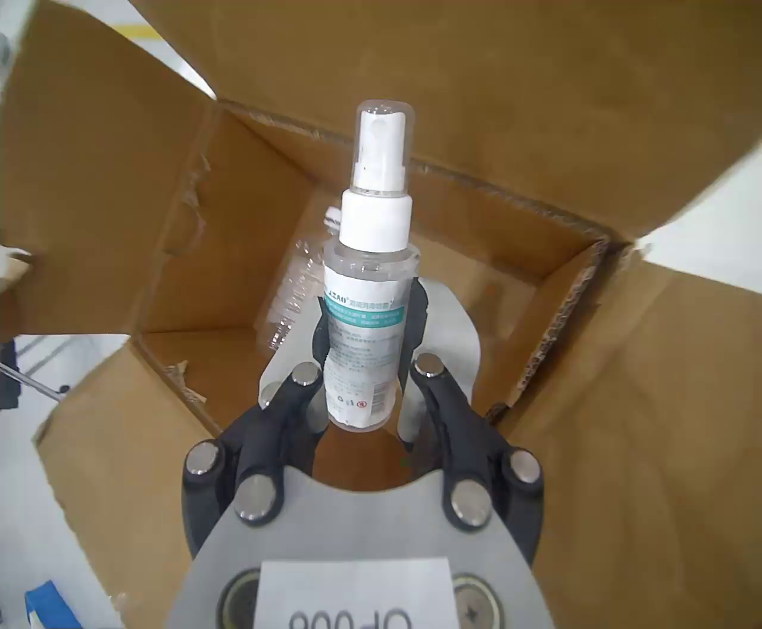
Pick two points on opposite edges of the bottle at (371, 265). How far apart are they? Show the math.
Actual span ≈ 3.3 cm
Opposite edges: (324, 265), (417, 265)
Apparent span = 417 − 324 = 93 px
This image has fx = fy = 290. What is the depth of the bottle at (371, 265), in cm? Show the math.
Depth = focal length × actual span / apparent span = 290 × 3.3 / 93 = 10.3 cm
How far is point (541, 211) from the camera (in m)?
0.14
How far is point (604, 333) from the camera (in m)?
0.12
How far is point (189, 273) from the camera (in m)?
0.28
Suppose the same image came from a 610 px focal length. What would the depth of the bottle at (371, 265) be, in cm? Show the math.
Depth = focal length × actual span / apparent span = 610 × 3.3 / 93 = 21.6 cm
